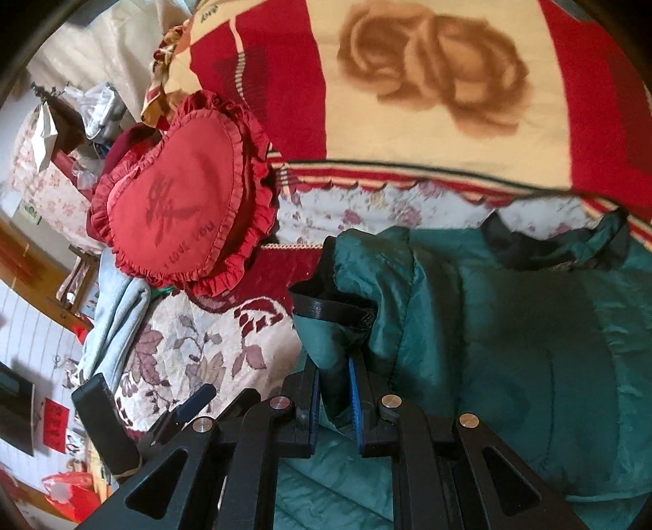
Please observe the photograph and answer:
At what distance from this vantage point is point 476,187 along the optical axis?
191 mm

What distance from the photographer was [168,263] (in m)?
0.394

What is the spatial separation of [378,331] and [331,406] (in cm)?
4.0

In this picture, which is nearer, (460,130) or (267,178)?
(460,130)

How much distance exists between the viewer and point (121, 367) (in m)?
0.384

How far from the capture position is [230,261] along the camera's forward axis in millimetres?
422

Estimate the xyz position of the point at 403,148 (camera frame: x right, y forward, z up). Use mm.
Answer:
(77, 222, 145)

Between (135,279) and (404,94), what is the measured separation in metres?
0.555

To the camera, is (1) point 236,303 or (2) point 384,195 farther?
(1) point 236,303

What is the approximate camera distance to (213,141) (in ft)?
1.104

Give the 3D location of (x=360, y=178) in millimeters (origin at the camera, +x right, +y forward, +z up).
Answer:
(37, 272, 129)

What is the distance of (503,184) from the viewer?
17.1 centimetres

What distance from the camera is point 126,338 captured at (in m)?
0.389

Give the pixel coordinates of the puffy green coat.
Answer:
[509,326]

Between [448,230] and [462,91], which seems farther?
[448,230]

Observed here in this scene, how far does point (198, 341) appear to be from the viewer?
1.400 feet

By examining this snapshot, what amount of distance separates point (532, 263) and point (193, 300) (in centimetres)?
52.6

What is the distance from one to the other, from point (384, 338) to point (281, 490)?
0.175 meters
